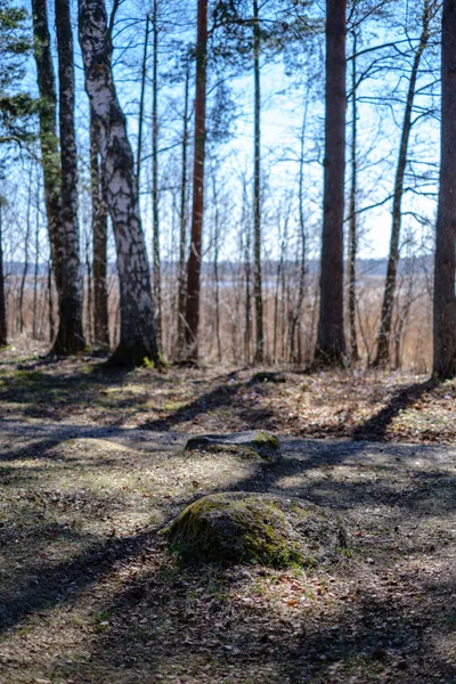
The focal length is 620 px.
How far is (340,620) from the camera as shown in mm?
3252

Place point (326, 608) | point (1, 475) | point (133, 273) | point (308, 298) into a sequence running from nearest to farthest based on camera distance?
point (326, 608), point (1, 475), point (133, 273), point (308, 298)

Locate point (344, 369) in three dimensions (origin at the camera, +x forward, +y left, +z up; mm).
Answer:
(11117, -2106, -503)

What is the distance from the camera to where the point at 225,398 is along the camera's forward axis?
9805 mm

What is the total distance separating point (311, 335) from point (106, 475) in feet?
50.4

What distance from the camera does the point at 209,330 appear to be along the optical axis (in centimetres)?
3061

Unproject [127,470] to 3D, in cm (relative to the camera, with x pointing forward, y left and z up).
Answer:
(555, 91, -115)

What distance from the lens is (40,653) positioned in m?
2.84

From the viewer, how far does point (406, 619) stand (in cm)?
323

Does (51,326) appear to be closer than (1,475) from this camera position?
No

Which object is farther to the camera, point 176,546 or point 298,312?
point 298,312

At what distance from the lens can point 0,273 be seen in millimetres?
16500

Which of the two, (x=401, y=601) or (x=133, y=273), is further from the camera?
(x=133, y=273)

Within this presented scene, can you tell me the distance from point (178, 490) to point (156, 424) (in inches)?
142

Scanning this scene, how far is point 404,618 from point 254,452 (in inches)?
116

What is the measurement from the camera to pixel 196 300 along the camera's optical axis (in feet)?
47.3

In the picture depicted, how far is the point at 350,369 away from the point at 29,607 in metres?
8.64

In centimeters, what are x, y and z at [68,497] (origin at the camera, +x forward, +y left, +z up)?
(474, 122, -120)

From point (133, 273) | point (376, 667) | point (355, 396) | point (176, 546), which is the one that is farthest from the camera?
point (133, 273)

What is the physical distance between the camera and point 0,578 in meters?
3.45

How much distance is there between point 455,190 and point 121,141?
570 cm

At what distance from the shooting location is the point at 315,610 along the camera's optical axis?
131 inches

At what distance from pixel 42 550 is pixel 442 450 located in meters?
4.66
